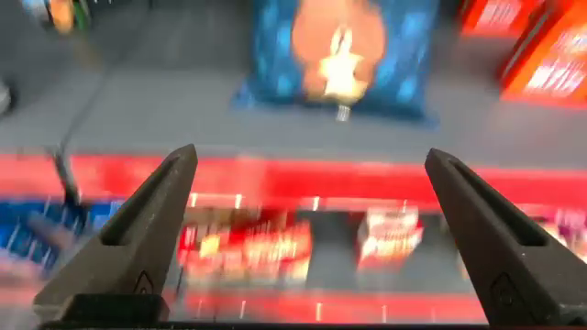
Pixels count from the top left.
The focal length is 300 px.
How far is the point at (x=298, y=81) from me, looking through this camera, in meters? Tell me briefly.
The point at (x=298, y=81) lies at roughly 0.262 m from the camera.

How far is the point at (x=18, y=70) from me, looking through this camera, in meters? Tell me briefly.
The point at (x=18, y=70) lies at roughly 0.334 m from the camera.

How far is the point at (x=570, y=298) from me, looking through this camera, in meters? Tell me briefly.
The point at (x=570, y=298) lies at roughly 0.064 m from the camera.

How far is the point at (x=314, y=171) from me, looking through this camera, in meters? Tell me briefly.
The point at (x=314, y=171) lies at roughly 0.262 m from the camera.

How far is the point at (x=351, y=70) from me, looking through this camera, in meters? Tell me briefly.
The point at (x=351, y=70) lies at roughly 0.253 m from the camera.

